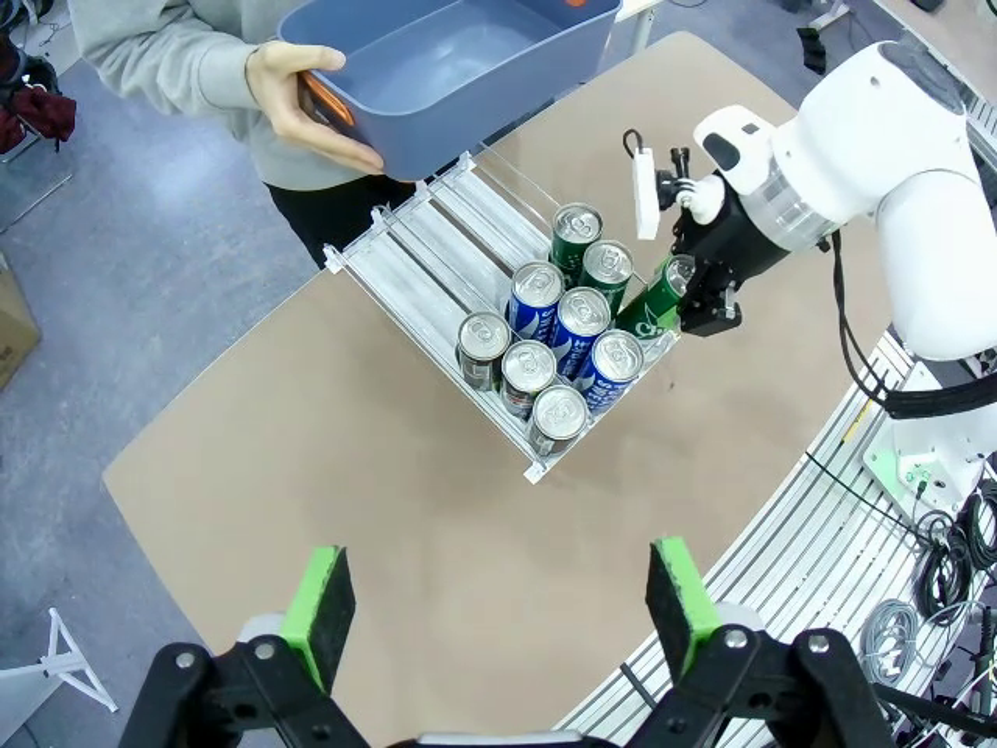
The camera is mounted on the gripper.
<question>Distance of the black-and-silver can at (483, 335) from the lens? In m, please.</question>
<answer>0.539 meters.</answer>
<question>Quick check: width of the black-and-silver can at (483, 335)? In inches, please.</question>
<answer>1.8 inches.</answer>
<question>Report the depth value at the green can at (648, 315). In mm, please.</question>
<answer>556 millimeters.</answer>
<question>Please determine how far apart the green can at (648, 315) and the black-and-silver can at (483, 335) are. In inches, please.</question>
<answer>6.7 inches.</answer>
